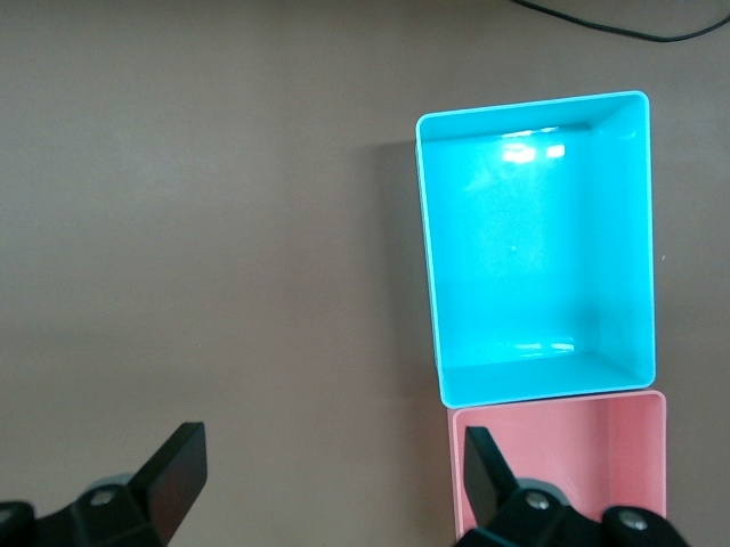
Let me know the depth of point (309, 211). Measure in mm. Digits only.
562
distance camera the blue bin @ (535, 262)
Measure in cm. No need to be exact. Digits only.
57
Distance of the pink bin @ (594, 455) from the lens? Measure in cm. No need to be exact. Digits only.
60
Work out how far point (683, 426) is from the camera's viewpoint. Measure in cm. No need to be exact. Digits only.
60
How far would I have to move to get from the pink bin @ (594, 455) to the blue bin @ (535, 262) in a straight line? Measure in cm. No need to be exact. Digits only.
28
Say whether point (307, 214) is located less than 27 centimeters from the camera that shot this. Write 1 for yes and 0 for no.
0
